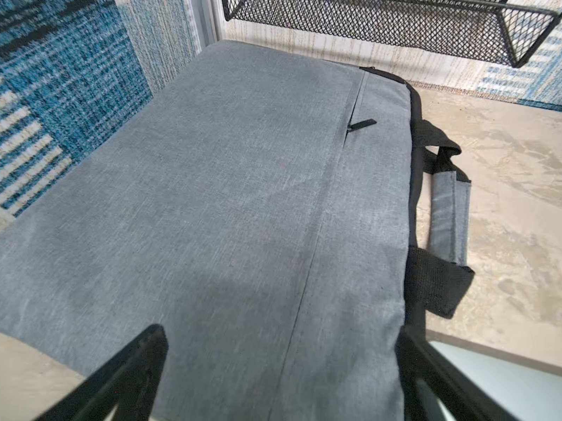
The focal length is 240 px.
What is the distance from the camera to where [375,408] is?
129 mm

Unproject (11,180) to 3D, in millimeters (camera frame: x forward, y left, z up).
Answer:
(214, 241, 25)

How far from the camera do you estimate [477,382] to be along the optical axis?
0.483 feet

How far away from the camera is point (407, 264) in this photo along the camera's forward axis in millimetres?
168

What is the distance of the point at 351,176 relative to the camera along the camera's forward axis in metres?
0.204

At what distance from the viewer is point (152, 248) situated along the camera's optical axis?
0.171 metres

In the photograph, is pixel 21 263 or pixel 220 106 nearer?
pixel 21 263

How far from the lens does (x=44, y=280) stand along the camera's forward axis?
16.2 centimetres

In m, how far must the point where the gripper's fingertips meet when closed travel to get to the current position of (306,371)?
0.056

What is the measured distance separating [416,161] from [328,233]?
120 mm

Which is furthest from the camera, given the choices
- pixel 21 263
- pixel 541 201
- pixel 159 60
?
pixel 159 60

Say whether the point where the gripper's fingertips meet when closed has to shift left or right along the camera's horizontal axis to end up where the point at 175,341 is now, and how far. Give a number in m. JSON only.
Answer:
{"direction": "left", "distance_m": 0.064}

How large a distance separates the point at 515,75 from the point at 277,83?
354 mm

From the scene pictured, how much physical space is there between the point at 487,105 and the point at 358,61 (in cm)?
19.9

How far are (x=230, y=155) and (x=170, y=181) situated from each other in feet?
0.182

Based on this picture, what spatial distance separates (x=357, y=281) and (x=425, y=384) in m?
0.080

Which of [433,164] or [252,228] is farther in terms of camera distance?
[433,164]

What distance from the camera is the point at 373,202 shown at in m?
0.191

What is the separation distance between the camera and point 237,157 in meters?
0.217

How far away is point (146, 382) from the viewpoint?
0.263 ft

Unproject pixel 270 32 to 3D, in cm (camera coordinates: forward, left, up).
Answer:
(40.7, 1.9, 29.3)

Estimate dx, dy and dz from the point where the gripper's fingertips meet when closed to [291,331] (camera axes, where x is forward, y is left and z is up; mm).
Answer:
(49, -4, -21)

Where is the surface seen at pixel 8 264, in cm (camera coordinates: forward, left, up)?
(16.8, 19.0, -3.5)

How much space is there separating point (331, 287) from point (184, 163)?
0.161 meters

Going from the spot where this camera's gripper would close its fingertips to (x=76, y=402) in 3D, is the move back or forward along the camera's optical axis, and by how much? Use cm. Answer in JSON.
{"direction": "back", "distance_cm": 4.1}

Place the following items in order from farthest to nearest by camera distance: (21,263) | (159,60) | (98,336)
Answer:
(159,60) → (21,263) → (98,336)

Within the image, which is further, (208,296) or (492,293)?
(492,293)
